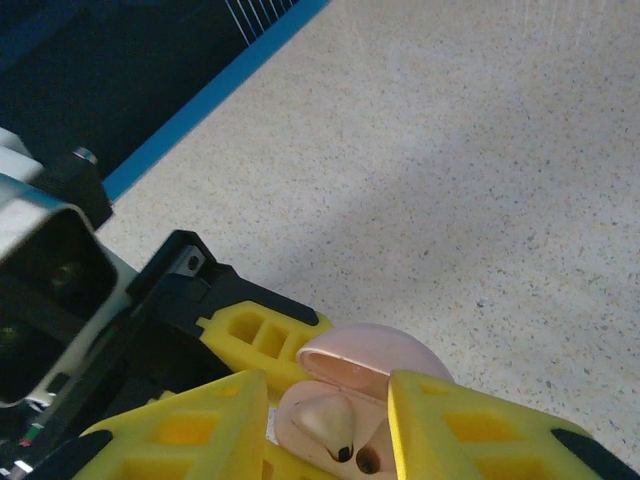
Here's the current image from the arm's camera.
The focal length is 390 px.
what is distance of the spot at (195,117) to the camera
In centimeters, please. ~59.8 centimeters
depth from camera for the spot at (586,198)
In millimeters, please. ~329 millimeters
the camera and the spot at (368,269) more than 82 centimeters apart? No
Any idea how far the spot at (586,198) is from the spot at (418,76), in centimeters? ~24.5 centimeters
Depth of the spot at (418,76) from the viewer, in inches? ~18.7 inches
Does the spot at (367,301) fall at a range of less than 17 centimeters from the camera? No
